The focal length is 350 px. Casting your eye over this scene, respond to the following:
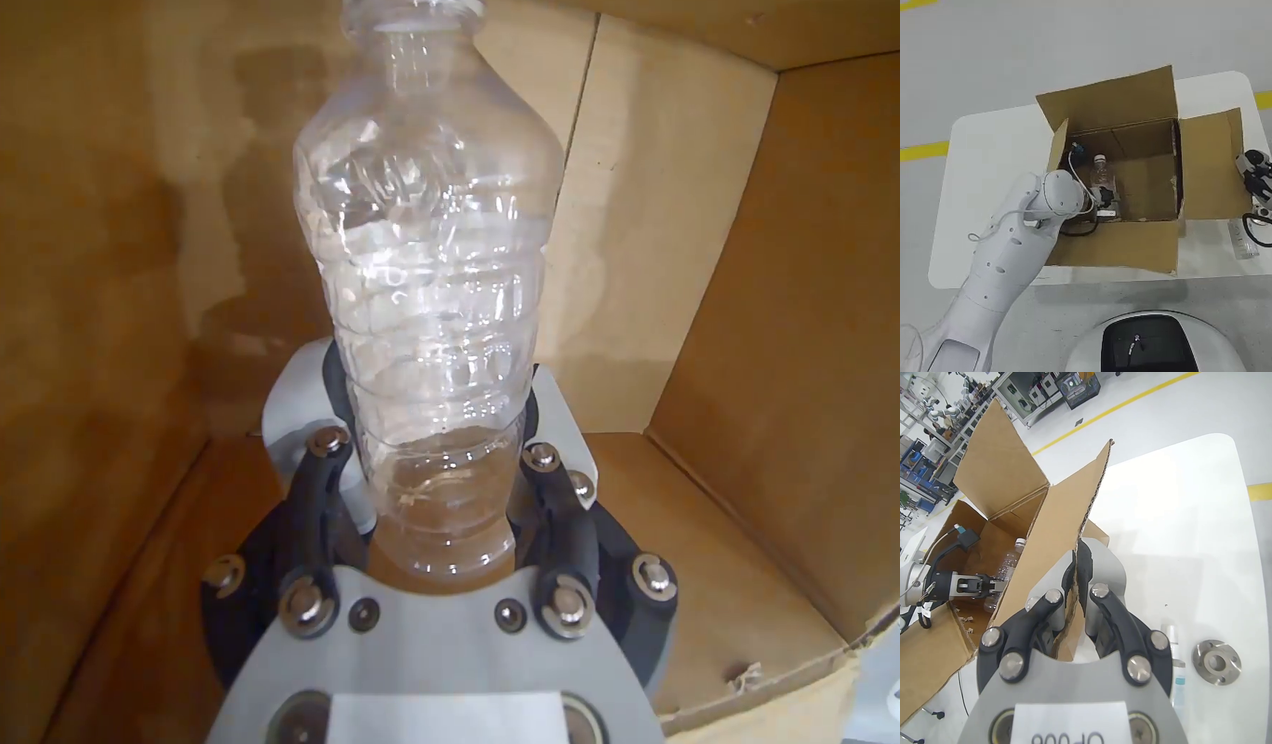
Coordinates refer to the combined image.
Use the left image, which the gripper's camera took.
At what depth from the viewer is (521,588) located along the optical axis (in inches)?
2.49

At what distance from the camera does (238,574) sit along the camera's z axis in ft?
0.220

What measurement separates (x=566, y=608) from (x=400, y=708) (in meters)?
0.031

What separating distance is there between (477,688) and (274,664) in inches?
1.35

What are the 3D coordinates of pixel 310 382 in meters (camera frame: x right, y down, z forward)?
(-0.043, 0.003, 0.103)

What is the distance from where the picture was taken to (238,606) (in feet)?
0.208

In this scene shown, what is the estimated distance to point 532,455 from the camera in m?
0.091

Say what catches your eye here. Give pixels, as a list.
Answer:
- clear plastic bottle (426, 240)

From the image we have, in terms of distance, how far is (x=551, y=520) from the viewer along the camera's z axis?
0.248 ft

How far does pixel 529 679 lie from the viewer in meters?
0.054

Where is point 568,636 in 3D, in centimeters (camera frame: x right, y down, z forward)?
(2.0, 4.4, 5.6)

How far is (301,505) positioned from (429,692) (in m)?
0.044

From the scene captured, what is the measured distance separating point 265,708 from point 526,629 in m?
0.045

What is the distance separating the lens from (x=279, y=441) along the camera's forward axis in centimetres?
9.6

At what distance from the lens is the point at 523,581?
0.064 metres
